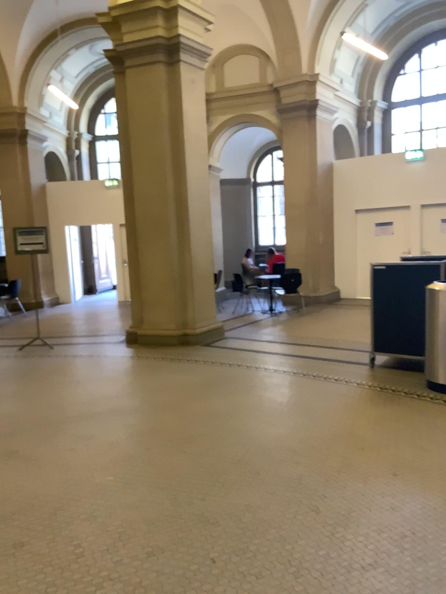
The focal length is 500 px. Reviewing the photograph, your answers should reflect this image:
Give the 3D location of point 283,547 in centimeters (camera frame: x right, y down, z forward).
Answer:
(30, 128, 248)

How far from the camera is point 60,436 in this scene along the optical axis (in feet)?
13.0

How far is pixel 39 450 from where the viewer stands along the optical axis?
147 inches

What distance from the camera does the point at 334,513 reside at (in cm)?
276

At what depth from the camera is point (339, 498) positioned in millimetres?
2902

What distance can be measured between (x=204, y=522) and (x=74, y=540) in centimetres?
69

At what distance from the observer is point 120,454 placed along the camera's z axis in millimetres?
3600

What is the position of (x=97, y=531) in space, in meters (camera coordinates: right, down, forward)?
(-0.67, 1.30, 2.68)

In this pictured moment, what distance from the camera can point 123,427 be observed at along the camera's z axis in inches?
162

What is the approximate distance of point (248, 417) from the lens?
4.22 m

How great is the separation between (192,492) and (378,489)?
3.66 feet

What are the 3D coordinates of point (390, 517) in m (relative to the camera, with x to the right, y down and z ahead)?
(0.91, 1.23, 2.70)

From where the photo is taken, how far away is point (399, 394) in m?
4.60

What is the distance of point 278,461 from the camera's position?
3.38 metres

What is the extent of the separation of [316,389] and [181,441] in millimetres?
1626
